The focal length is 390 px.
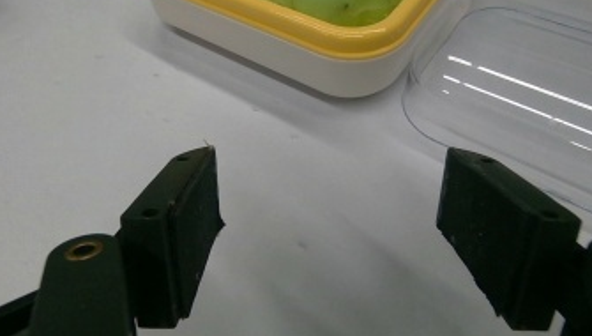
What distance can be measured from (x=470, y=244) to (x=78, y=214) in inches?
5.08

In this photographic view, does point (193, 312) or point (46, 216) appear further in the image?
point (46, 216)

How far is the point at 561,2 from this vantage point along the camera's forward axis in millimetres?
185

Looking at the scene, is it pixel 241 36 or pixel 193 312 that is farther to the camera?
pixel 241 36

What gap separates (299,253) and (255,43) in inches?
3.33

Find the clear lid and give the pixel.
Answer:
[559, 89]

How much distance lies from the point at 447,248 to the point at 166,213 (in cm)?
9.1

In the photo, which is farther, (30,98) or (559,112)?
(30,98)

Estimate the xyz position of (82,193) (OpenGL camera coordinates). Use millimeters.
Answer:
(-80, -10, -144)

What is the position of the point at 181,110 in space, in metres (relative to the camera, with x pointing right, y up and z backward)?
(-0.049, 0.025, -0.164)

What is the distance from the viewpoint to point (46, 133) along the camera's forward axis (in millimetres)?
162

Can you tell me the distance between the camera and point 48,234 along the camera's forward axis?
0.135 metres

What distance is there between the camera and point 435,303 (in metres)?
0.114

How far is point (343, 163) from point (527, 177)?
0.064m

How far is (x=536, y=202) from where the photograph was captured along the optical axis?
72mm

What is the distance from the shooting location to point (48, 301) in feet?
0.181

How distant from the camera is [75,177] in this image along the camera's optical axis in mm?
148

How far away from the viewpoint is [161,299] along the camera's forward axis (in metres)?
0.071
